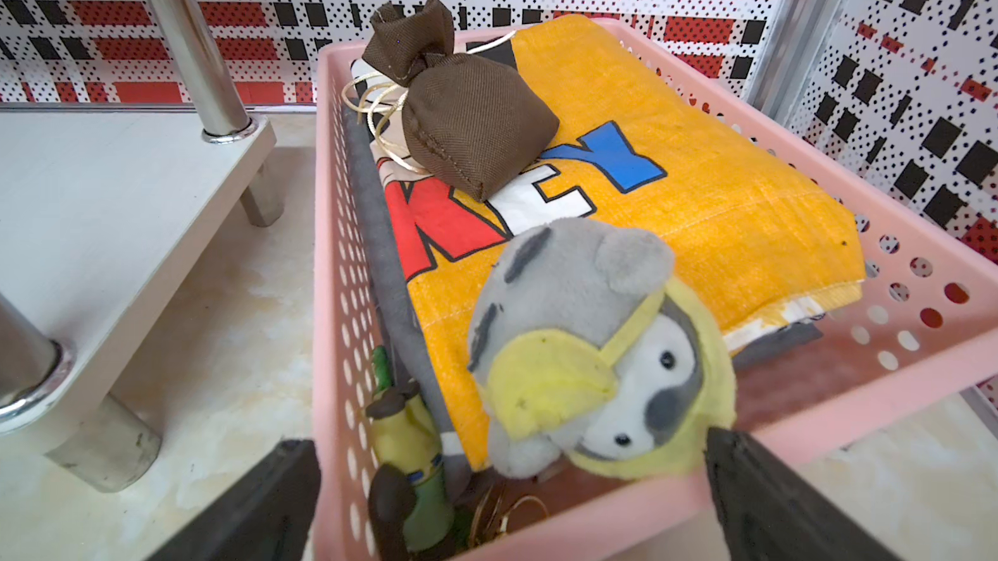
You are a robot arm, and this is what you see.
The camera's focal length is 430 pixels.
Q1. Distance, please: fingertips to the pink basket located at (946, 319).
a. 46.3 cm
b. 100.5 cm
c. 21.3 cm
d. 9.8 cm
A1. c.

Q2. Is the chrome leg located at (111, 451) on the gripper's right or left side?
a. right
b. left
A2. b.

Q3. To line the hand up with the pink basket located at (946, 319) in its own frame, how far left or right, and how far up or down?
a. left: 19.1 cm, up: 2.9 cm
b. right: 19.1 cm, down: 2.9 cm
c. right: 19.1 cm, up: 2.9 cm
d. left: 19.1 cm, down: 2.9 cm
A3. b.

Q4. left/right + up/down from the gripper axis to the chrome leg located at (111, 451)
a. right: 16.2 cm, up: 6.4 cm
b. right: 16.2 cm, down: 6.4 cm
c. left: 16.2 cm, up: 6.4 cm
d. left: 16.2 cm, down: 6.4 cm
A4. d.

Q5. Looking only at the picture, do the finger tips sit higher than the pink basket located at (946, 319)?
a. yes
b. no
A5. b.

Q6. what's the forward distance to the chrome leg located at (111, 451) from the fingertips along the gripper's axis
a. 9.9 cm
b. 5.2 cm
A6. b.

